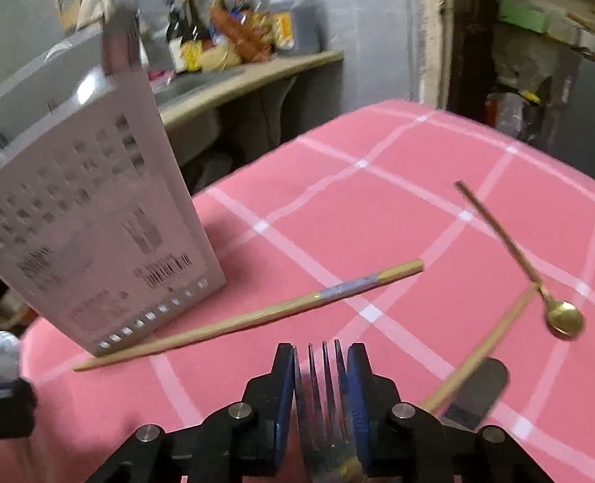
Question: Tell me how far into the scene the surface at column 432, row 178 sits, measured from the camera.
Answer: 0.246 meters

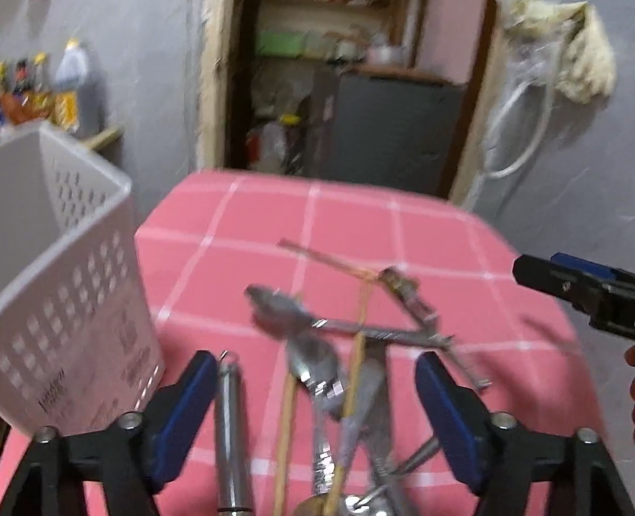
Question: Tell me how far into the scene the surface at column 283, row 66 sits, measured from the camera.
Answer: 1.702 meters

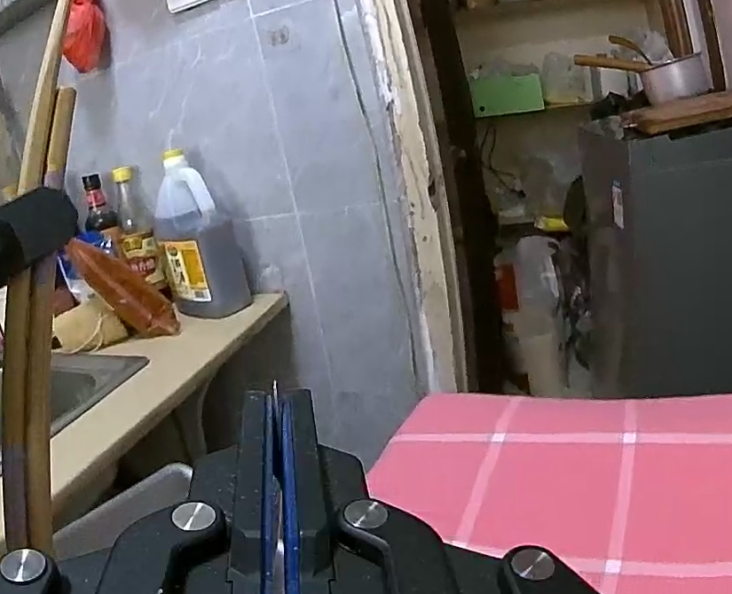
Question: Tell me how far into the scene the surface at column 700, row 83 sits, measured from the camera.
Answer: 1.126 meters

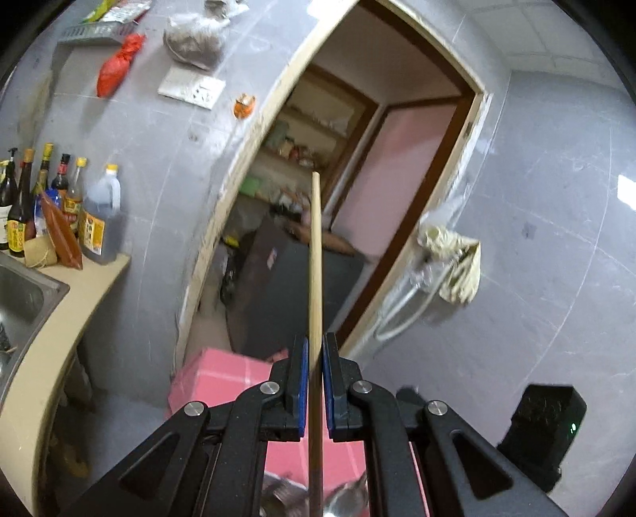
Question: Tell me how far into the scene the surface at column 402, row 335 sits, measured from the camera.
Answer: 1.002 meters

